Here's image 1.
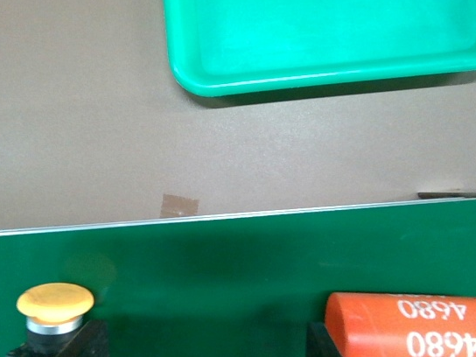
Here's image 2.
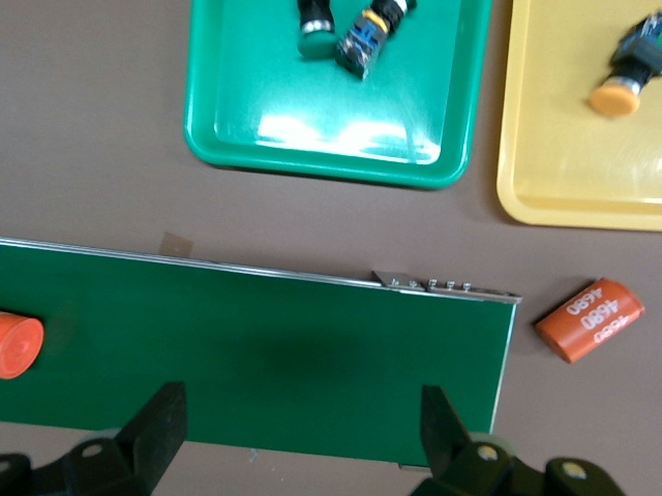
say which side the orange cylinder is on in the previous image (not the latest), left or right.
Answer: right
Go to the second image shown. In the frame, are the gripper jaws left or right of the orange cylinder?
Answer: left
